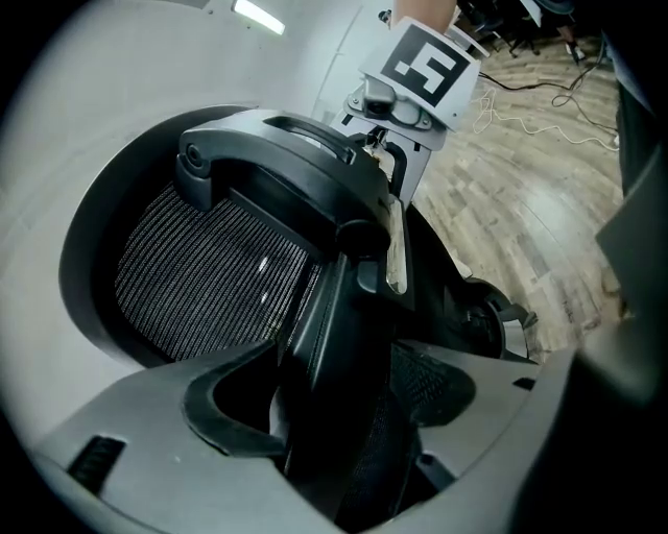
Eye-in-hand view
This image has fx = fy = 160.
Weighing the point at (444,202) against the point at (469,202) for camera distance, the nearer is the point at (469,202).
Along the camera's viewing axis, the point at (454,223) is 1.46m out.
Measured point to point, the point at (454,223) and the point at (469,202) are 0.28m apart.
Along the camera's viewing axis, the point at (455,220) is 1.46m out.
